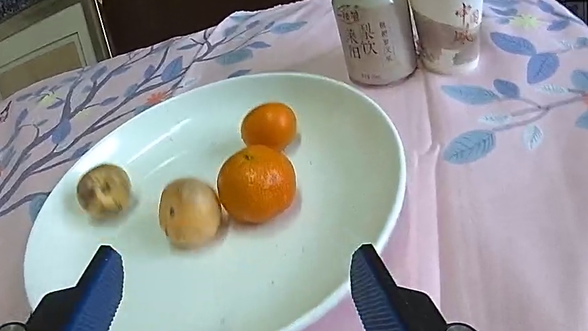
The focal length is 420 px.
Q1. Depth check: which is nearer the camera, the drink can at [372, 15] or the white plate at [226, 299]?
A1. white plate

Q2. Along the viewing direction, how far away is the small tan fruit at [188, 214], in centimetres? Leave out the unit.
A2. 24.7

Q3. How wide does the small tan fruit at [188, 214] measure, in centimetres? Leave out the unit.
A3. 3.9

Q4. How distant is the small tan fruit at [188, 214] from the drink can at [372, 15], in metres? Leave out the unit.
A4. 0.203

